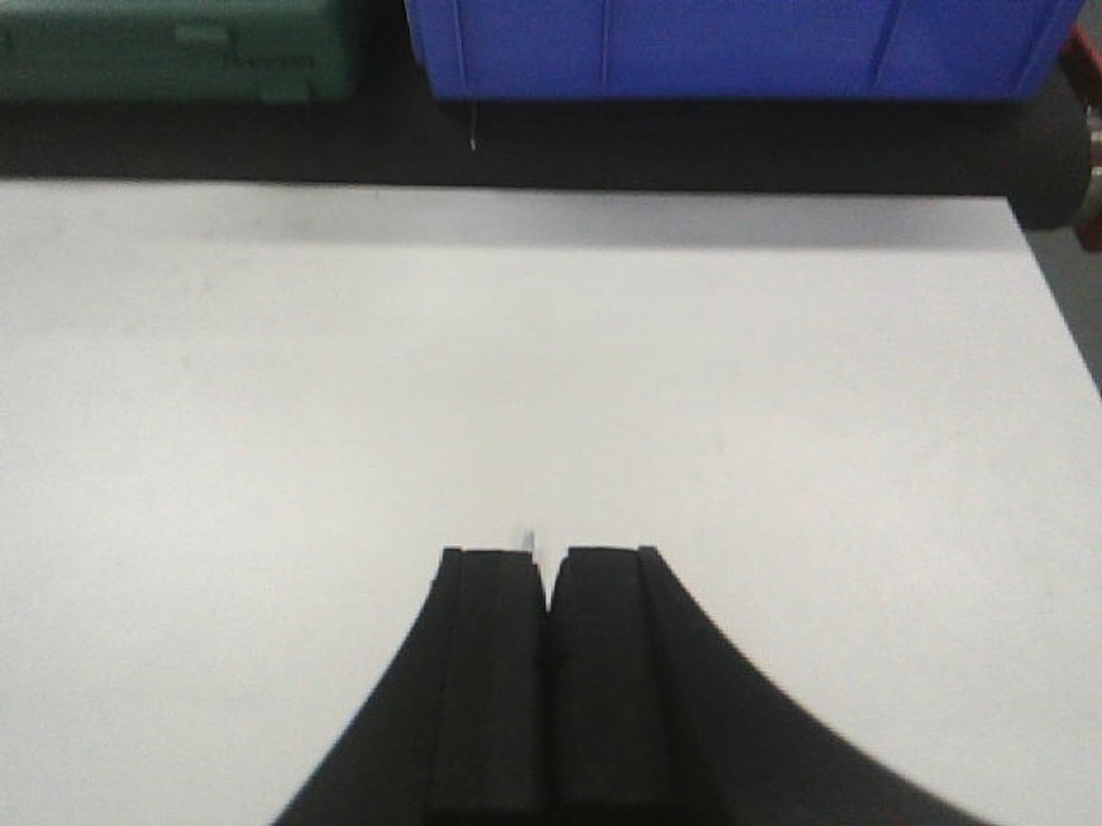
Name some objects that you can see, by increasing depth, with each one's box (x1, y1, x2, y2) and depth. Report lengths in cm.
blue plastic bin: [406, 0, 1083, 100], 59.6 cm
green plastic case: [0, 0, 370, 103], 59.7 cm

